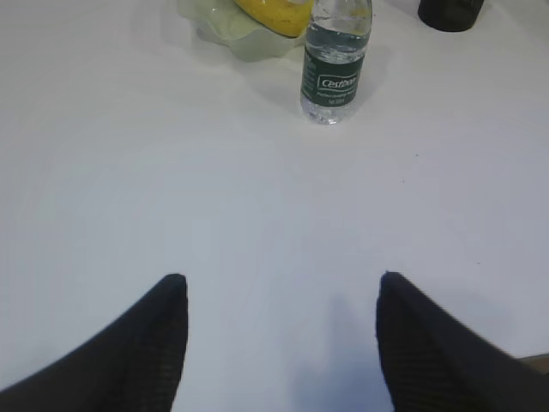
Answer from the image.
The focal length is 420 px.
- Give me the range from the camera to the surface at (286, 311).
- 34.0 cm
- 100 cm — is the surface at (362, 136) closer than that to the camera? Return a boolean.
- true
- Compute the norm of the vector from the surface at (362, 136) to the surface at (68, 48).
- 38.3 cm
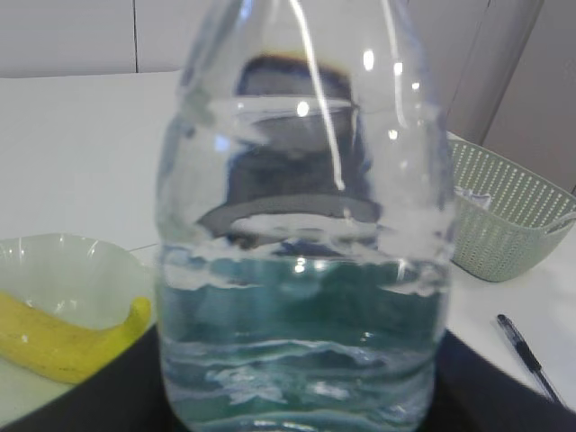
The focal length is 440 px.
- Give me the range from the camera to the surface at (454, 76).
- 163.6 cm
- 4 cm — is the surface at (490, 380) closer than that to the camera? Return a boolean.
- false
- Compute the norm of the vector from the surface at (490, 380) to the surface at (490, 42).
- 181.6 cm
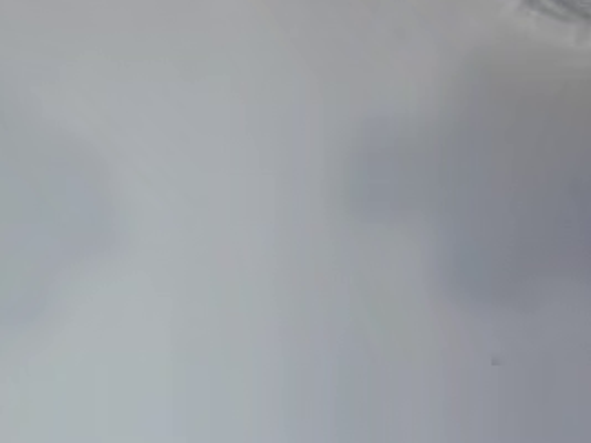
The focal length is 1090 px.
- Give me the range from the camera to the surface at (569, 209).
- 27.5 cm
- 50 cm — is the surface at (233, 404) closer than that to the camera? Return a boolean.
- true
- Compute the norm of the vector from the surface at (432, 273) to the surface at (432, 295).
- 0.6 cm
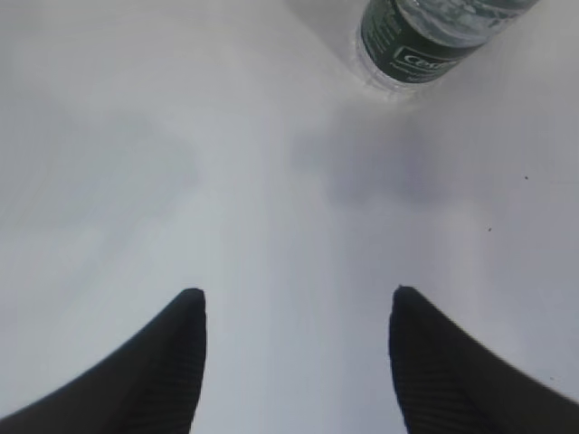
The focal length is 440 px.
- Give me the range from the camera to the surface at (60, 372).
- 26.1 cm
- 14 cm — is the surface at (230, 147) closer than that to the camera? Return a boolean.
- false
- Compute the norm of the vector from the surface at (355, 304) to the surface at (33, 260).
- 19.3 cm
